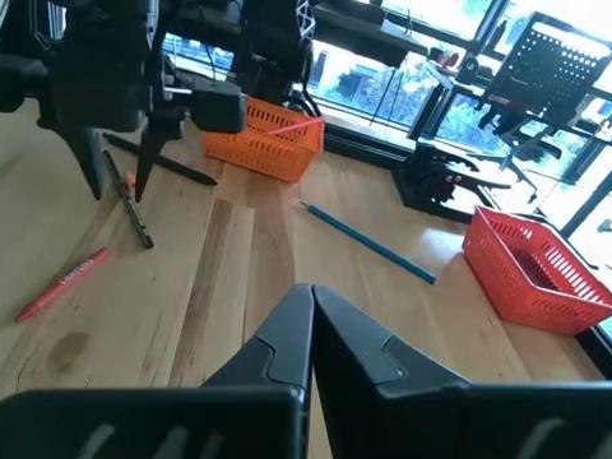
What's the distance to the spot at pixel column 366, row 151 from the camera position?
About 25.9 inches.
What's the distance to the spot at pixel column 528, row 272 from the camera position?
About 20.6 inches.
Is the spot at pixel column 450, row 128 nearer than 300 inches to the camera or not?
Yes.
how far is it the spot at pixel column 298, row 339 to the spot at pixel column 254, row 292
About 10.8 inches.
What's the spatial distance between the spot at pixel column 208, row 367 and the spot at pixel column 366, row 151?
About 18.6 inches.
